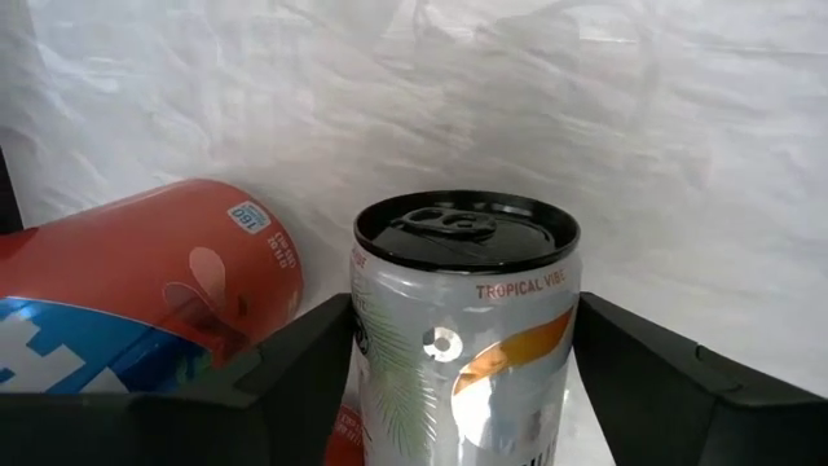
- How far do the arm's fingertips sit from the upright silver Tropical Vibe can, in m? Answer in a sentence.
- Right now, the upright silver Tropical Vibe can is 0.025 m from the gripper tips.
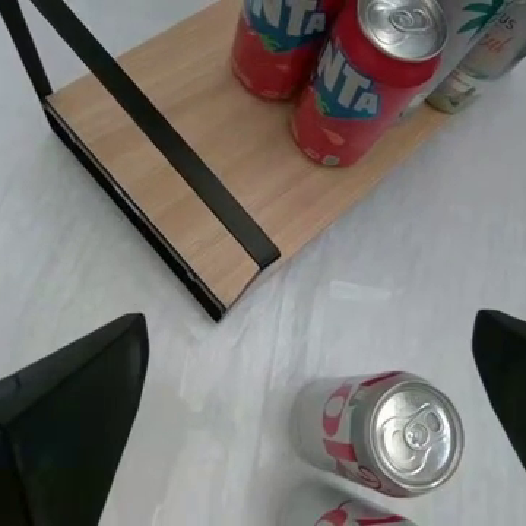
- How far do the arm's fingertips sit from the silver-and-red cola can, in m? Answer in a sentence.
- Right now, the silver-and-red cola can is 0.164 m from the gripper tips.
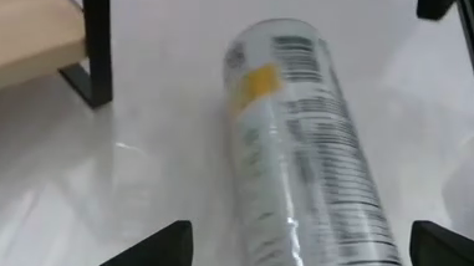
- How far do the arm's fingertips sit from the tall silver can near column 315, row 208, in m? Answer in a sentence.
- Right now, the tall silver can near column 315, row 208 is 0.032 m from the gripper tips.
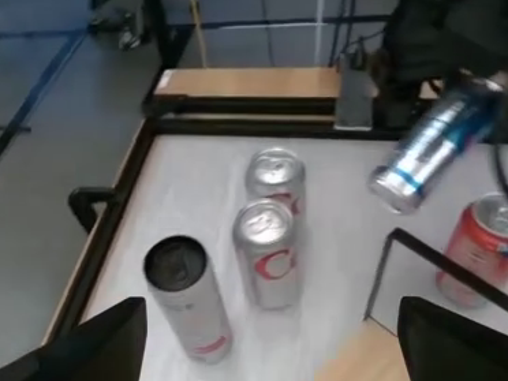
- How far do the arm's fingertips sit from the held can near column 426, row 146, in m? Answer in a sentence.
- Right now, the held can near column 426, row 146 is 0.326 m from the gripper tips.
